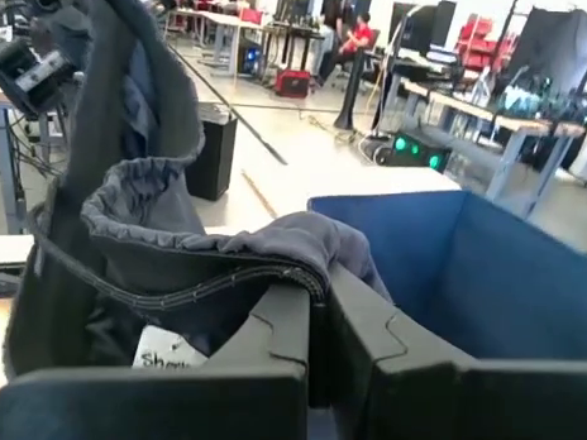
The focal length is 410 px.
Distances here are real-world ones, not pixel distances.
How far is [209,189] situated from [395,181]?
64.11 inches

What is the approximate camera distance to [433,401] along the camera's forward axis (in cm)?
4.4

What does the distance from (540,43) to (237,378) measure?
3.981m

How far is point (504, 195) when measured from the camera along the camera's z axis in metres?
3.230

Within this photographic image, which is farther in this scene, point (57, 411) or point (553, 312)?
point (553, 312)

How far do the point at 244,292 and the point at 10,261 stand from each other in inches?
30.71

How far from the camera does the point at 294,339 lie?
6.6 cm

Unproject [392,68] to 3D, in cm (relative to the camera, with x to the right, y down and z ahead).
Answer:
(90.0, -138.1, 379.7)

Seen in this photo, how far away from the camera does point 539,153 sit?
3.248 m

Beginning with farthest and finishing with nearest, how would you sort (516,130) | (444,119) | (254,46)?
(254,46), (444,119), (516,130)

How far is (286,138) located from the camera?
410.6cm

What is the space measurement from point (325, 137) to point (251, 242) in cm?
438.5

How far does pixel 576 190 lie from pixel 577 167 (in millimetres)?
280

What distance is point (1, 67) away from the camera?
0.313 meters

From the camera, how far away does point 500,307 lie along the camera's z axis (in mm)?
566

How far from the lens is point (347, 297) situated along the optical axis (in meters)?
0.082

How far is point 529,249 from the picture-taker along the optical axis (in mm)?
532

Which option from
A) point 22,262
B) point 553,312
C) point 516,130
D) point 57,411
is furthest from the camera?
point 516,130

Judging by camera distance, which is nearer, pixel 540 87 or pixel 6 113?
pixel 6 113

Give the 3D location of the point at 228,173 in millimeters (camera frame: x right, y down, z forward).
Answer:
(-452, -318, 2806)

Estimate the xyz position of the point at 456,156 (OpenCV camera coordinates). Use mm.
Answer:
(1320, -522, 3430)

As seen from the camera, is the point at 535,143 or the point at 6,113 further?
the point at 535,143

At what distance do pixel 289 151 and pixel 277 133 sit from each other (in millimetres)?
495
